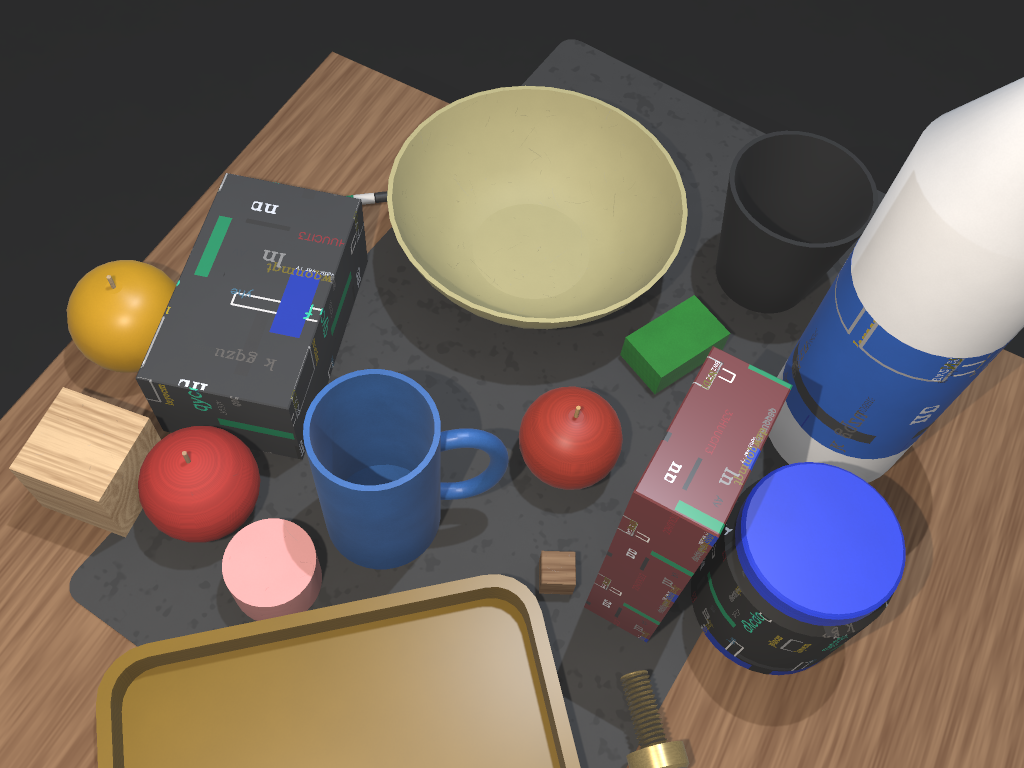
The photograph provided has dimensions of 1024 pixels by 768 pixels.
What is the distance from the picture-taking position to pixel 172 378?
551 millimetres

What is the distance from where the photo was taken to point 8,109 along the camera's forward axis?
1522mm

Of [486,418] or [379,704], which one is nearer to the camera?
[379,704]

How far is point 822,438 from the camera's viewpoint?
0.581 meters

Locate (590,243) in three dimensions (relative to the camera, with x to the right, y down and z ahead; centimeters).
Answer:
(5.4, -9.6, 69.1)

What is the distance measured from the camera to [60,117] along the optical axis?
1520 mm

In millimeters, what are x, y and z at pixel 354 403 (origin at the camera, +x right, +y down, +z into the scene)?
(-82, 10, 528)

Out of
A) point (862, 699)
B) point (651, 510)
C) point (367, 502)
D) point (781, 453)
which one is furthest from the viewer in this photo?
point (781, 453)

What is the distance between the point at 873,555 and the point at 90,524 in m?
0.425

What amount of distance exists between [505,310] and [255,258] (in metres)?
0.160

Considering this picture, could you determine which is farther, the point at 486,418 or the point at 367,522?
the point at 486,418

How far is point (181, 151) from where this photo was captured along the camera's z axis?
1.503 metres

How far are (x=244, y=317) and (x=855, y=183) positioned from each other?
38.1cm

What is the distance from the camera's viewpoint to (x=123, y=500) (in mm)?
556

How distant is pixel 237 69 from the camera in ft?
5.219

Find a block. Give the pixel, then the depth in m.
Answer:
(87, 461), 0.538 m

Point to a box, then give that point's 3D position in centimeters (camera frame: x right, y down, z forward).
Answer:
(686, 492), at (7.4, 4.6, 42.6)

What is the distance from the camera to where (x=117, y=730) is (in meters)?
0.512

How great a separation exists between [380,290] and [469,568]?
0.654 ft
